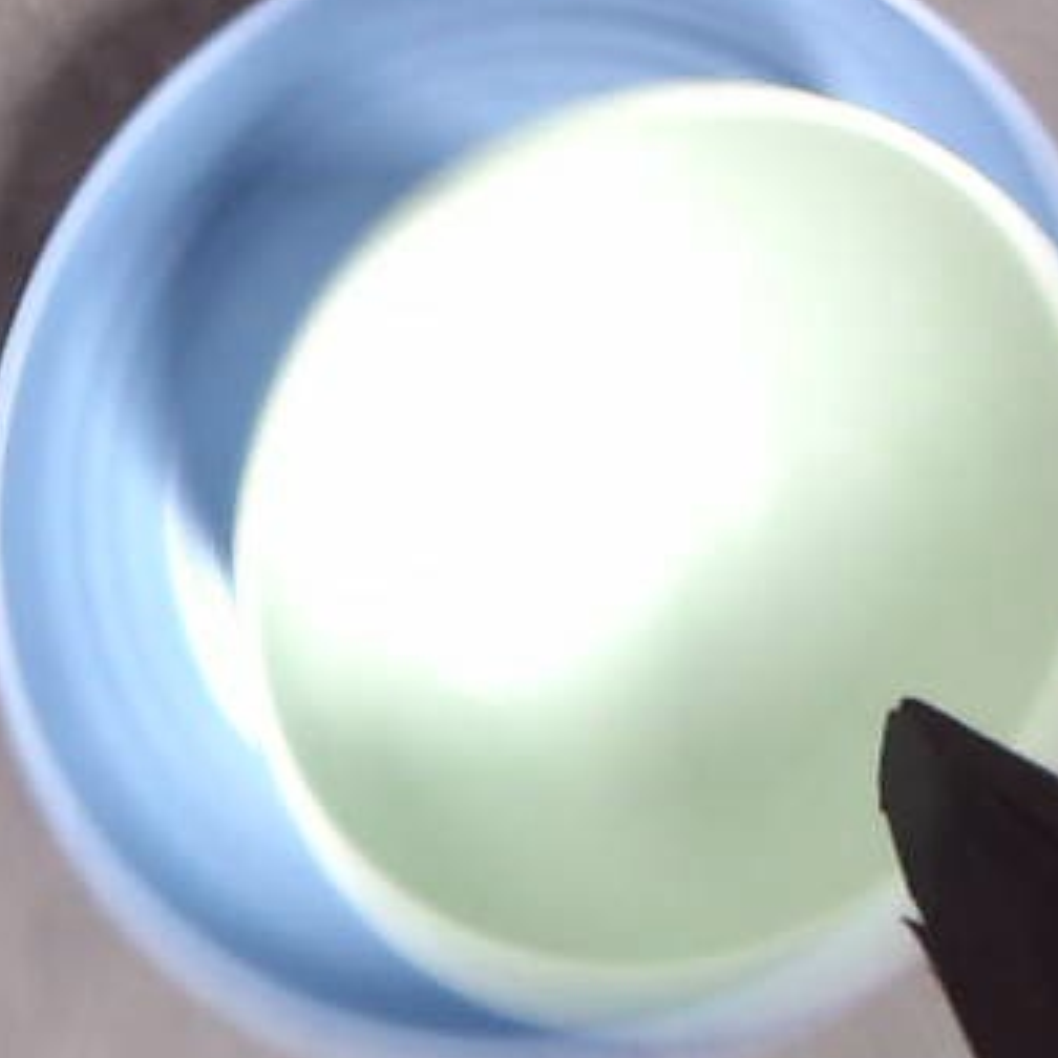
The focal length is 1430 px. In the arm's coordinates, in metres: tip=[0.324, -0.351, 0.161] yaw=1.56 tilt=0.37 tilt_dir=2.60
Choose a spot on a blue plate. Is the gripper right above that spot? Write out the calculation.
Blue plate: pixel (467, 23)
Going straight down, the gripper lands at: (261, 595)
Error right in the image ≈ 0.038 m
Error up in the image ≈ 0.087 m
Image right, in the arm's axes = (cos(yaw), sin(yaw)) = (cos(1.56), sin(1.56)) = (0.011, 1.000)
Image up, in the arm's axes = (-sin(yaw), cos(yaw)) = (-1.000, 0.011)
Move = error right × image right + error up × image up = 0.038 × (0.011, 1.000) + 0.087 × (-1.000, 0.011) = (-0.087, 0.039) m
Target = tip + move = (0.324, -0.351) + (-0.087, 0.039) = (0.237, -0.312) m
Distance to move = √((-0.087)² + 0.039²) = 0.095 m
Lined up (within 0.02 m)? 0.095 ≥ 0.02, so no
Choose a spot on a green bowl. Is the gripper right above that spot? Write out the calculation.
Green bowl: pixel (703, 432)
Going straight down, the gripper lands at: (261, 595)
Error right in the image ≈ 0.087 m
Error up in the image ≈ 0.018 m
Image right, in the arm's axes = (cos(yaw), sin(yaw)) = (cos(1.56), sin(1.56)) = (0.011, 1.000)
Image up, in the arm's axes = (-sin(yaw), cos(yaw)) = (-1.000, 0.011)
Move = error right × image right + error up × image up = 0.087 × (0.011, 1.000) + 0.018 × (-1.000, 0.011) = (-0.017, 0.087) m
Target = tip + move = (0.324, -0.351) + (-0.017, 0.087) = (0.307, -0.264) m
Distance to move = √((-0.017)² + 0.087²) = 0.089 m
Lined up (within 0.02 m)? 0.089 ≥ 0.02, so no
